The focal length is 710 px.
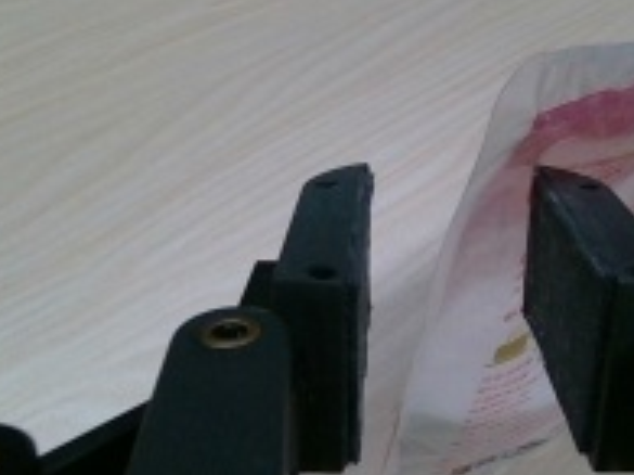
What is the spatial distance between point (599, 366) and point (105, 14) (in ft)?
1.246

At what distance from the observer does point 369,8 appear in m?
0.418

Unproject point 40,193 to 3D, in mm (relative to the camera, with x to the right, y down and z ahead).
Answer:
(-120, -19, 325)

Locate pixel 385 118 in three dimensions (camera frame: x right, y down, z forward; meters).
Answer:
(0.036, -0.062, 0.364)

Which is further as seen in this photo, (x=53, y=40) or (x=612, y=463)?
(x=53, y=40)

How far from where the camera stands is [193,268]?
306 mm

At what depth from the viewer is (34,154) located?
33.9 cm

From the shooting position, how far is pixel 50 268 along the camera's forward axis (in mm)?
303

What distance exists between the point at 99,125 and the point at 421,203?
0.158 metres

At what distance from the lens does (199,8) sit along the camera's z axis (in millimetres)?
409

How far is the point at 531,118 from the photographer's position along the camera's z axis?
0.357ft

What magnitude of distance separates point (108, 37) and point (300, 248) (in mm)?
338

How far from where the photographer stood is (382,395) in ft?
0.901

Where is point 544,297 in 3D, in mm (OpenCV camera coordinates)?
(33, 9, 98)

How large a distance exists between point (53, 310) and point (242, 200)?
0.091 metres

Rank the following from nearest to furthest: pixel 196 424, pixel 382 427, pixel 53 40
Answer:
pixel 196 424
pixel 382 427
pixel 53 40

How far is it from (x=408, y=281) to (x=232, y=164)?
10.2cm

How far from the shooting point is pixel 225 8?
0.411 meters

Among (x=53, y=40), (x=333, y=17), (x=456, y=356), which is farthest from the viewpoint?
(x=333, y=17)

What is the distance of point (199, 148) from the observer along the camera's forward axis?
0.345 metres

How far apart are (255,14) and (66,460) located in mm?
368

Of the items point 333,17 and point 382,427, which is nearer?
point 382,427

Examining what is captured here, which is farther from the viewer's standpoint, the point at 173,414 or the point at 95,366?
the point at 95,366
